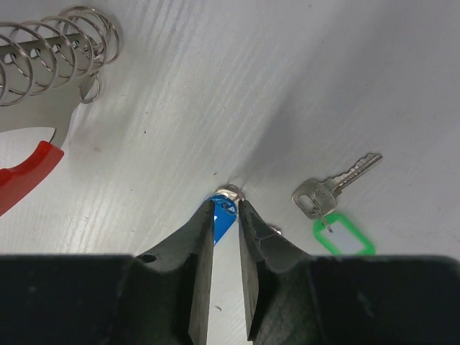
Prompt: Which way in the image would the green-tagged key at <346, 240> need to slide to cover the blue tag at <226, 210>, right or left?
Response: left

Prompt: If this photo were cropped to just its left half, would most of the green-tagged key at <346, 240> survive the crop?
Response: no

